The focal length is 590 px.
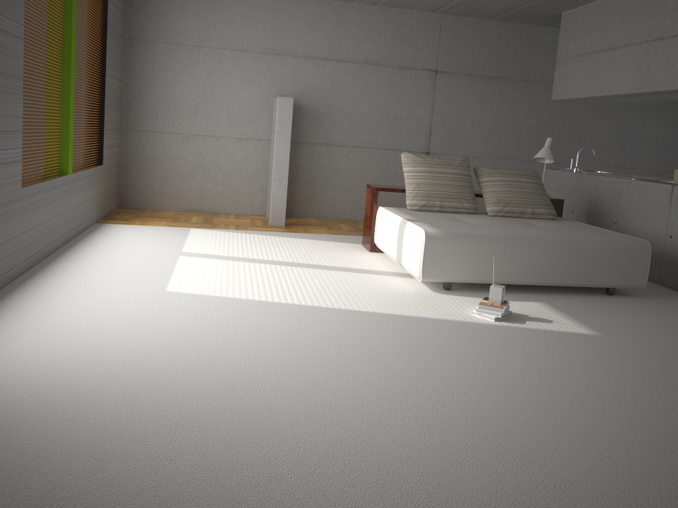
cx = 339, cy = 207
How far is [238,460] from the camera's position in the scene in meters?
2.18

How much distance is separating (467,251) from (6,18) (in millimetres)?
3783

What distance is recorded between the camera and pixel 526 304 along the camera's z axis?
187 inches

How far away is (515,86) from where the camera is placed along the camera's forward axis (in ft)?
29.5

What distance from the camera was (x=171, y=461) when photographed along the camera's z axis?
2.14m

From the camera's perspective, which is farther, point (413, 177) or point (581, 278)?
point (413, 177)

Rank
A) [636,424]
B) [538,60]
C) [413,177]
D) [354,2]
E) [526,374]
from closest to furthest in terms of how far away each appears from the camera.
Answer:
[636,424]
[526,374]
[413,177]
[354,2]
[538,60]

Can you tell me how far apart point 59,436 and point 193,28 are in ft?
22.2

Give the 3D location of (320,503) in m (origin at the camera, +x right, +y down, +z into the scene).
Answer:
(-0.06, 1.00, 1.97)

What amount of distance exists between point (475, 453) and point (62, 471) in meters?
1.55

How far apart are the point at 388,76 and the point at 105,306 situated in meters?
5.88

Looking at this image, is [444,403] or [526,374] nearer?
[444,403]

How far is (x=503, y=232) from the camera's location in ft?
16.6

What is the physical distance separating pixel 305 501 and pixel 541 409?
1382 millimetres

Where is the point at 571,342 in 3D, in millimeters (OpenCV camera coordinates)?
(1543, 896, 3879)

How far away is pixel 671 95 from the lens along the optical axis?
6391 mm

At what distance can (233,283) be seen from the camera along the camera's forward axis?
184 inches

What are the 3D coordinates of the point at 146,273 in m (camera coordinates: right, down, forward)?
(-1.56, 0.54, 4.76)

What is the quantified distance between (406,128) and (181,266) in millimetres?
4696

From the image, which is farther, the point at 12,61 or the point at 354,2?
the point at 354,2

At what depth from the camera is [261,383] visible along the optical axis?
286cm

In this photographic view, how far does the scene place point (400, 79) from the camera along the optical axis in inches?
341

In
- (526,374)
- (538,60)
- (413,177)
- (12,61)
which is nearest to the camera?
(526,374)
